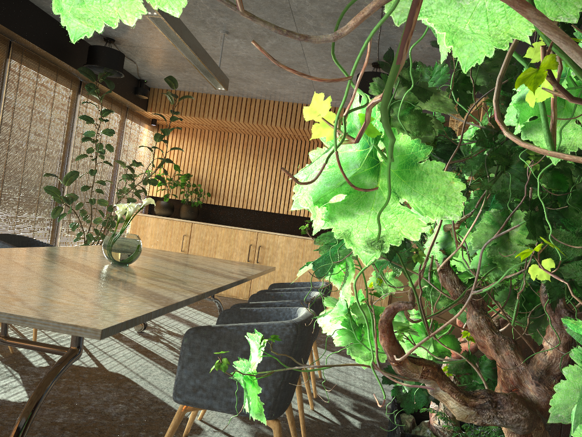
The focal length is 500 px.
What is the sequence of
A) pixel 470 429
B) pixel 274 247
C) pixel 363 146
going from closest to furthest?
pixel 363 146
pixel 470 429
pixel 274 247

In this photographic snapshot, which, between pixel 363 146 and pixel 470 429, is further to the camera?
pixel 470 429

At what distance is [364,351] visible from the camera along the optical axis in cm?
94

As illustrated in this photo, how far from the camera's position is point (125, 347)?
4975 mm

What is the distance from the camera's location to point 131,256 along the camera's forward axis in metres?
3.82

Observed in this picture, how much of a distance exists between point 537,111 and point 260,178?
30.6 feet

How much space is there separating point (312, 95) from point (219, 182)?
2824mm

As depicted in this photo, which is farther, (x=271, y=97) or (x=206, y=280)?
(x=271, y=97)

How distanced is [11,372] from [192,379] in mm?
2127

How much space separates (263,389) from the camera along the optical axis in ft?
8.25

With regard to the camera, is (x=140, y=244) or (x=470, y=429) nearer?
(x=470, y=429)

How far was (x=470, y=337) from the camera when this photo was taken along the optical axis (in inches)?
46.3

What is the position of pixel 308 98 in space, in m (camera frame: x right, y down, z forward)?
(0.28, -1.93, 8.13)

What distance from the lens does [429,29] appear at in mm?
4916

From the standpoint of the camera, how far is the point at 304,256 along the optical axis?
8.92 m

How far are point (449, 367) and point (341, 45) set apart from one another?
5.04m

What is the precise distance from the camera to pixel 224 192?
9987mm

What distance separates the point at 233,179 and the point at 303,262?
7.20 feet

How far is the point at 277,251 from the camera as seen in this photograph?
8.99 meters

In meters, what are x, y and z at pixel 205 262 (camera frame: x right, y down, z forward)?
(-0.86, 0.44, 5.06)

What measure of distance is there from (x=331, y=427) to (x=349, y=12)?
366 cm

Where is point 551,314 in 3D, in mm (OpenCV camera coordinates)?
(394, 146, 763)

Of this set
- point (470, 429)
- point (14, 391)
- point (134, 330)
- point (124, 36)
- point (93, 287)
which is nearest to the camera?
point (470, 429)
